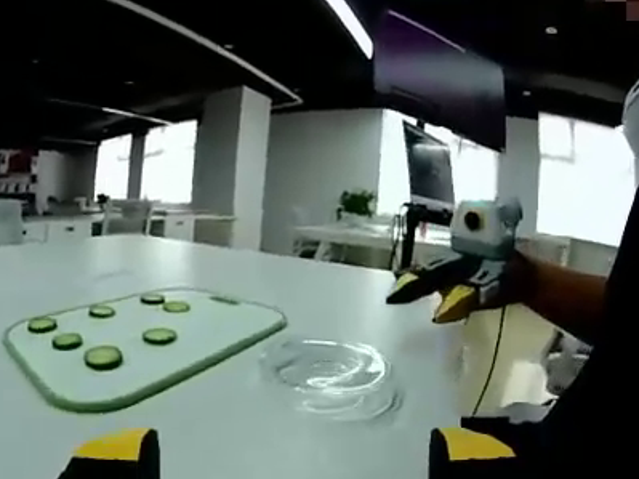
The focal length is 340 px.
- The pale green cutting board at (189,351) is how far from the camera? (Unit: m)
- It's about 0.266 m away.
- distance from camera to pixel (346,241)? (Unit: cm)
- That's 230.2 cm.
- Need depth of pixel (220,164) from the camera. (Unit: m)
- Close to 4.561 m.
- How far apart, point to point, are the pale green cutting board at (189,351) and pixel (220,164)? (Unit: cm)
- I get 463.0 cm.
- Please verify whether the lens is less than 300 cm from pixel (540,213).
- No
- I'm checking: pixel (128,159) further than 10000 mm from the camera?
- No
